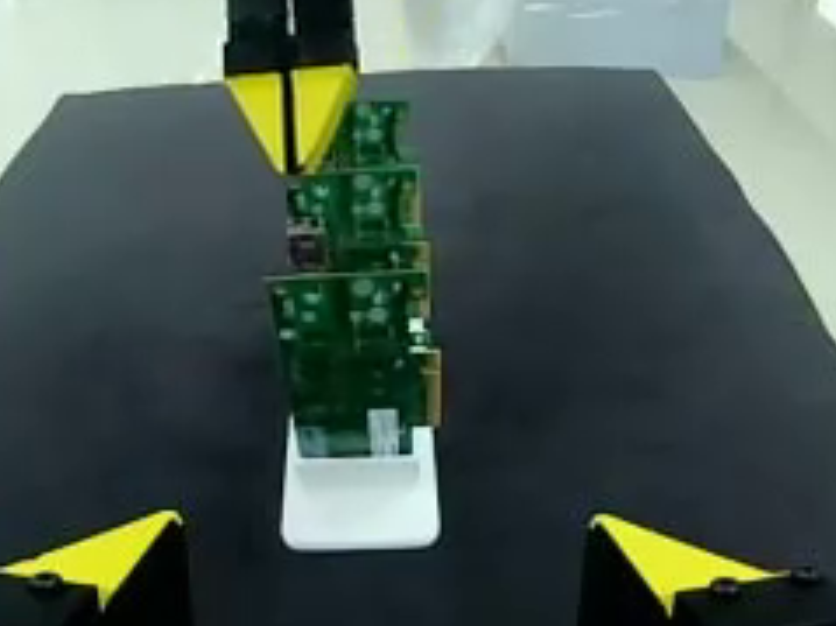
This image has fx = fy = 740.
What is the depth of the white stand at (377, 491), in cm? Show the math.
Actual span ≈ 7.9 cm
Edges: (285, 489), (436, 493)
Apparent span = √((436 - 285)² + (493 - 489)²) = 151 px
Depth = focal length × actual span / apparent span = 740 × 7.9 / 151 = 38.7 cm
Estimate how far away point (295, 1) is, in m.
0.254
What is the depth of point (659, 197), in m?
0.595
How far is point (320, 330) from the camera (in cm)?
30.0
